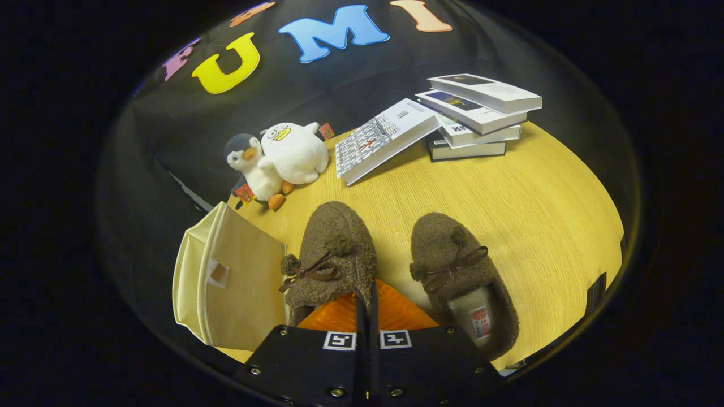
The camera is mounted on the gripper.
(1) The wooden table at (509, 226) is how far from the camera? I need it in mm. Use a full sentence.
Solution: Along the camera's viewing axis, the wooden table at (509, 226) is 222 mm out.
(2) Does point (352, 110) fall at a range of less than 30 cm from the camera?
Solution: no
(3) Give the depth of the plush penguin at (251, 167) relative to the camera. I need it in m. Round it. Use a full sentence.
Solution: In this image, the depth of the plush penguin at (251, 167) is roughly 0.38 m.
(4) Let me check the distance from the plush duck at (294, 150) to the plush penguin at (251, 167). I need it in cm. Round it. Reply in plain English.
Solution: Straight-line distance, the plush duck at (294, 150) to the plush penguin at (251, 167): 12 cm.
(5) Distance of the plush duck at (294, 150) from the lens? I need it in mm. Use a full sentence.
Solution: The depth of the plush duck at (294, 150) is 392 mm.
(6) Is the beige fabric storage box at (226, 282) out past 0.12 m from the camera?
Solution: yes
